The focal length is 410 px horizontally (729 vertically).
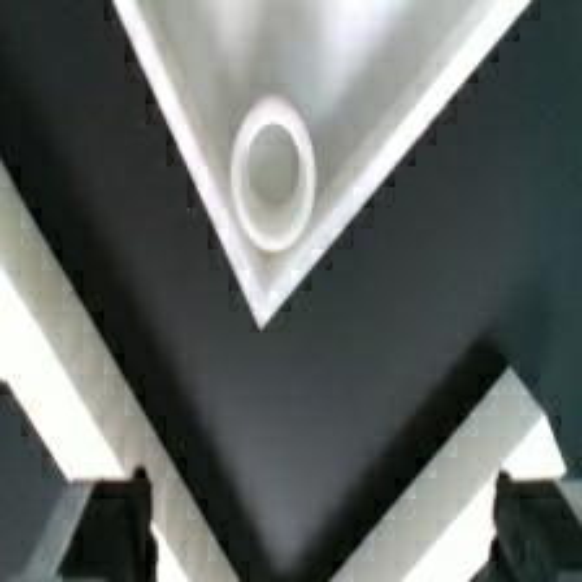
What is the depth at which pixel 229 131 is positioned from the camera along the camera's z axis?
0.579 ft

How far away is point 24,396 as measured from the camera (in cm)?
16.8

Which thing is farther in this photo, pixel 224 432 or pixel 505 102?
pixel 224 432

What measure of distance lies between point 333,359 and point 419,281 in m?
0.05

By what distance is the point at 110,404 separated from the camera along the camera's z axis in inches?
7.21

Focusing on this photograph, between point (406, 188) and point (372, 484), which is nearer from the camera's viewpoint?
point (406, 188)

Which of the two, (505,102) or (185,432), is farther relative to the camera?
(185,432)

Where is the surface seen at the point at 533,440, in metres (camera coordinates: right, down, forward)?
(0.105, 0.038, 0.180)

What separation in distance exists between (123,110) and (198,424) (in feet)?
0.29

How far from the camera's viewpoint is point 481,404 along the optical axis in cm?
20.2

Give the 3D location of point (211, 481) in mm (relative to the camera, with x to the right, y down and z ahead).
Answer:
(-42, 56, 209)

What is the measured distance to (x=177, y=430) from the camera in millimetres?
204

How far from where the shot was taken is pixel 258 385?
0.20 meters

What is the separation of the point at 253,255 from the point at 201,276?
3.8 centimetres

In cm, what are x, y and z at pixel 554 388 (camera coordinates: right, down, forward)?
(13.0, 2.9, 20.7)

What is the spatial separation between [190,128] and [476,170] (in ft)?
0.41

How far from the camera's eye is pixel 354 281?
0.19 m

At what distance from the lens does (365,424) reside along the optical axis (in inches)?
8.13

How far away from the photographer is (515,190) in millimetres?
189

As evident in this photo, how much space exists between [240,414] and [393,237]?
8.8 cm

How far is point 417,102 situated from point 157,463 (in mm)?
145
